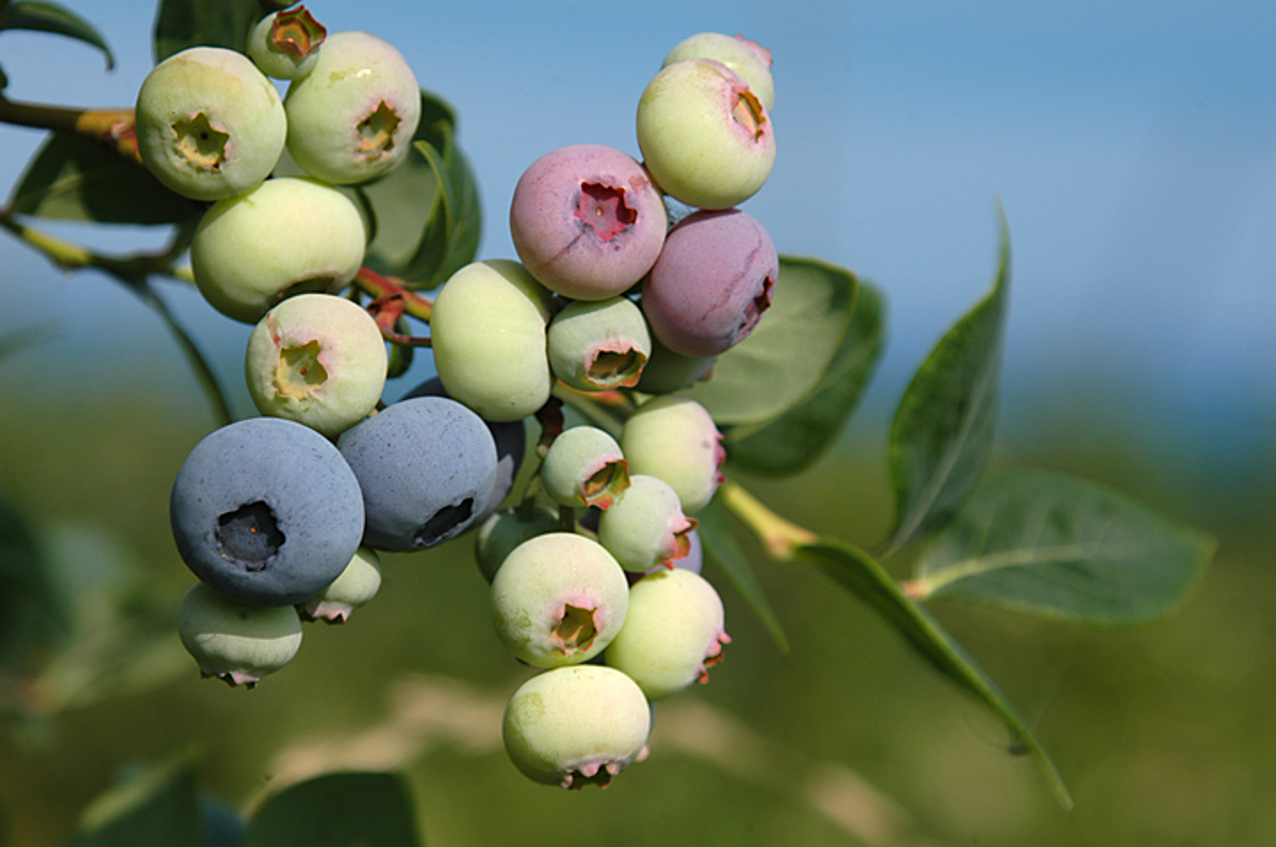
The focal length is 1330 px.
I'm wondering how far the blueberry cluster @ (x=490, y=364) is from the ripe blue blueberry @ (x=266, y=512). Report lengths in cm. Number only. 2.1
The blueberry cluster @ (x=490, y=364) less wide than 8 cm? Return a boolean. true
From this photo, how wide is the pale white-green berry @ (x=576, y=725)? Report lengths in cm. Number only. 1.2
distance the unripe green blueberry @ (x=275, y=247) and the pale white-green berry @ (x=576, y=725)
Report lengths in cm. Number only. 4.7
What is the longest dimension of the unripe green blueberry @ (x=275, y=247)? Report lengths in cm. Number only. 1.5
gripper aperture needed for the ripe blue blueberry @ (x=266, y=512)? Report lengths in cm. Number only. 1.5
